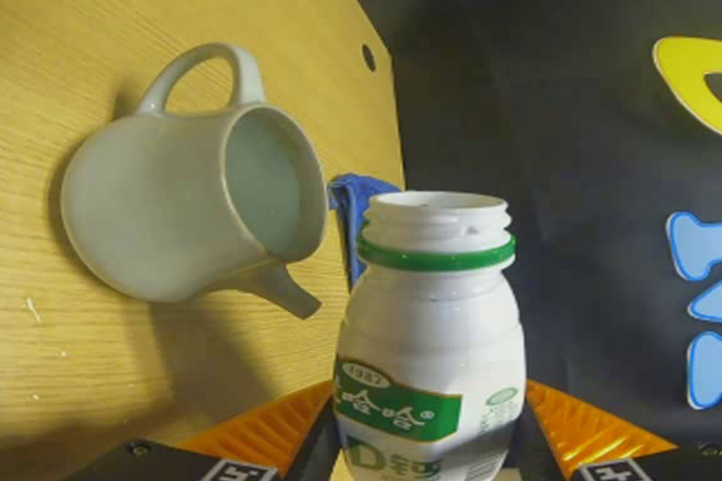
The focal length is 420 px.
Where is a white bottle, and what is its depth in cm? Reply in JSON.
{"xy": [431, 331], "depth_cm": 9.9}
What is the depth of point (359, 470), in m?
0.125
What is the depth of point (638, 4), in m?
0.516
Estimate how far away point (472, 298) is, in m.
0.100
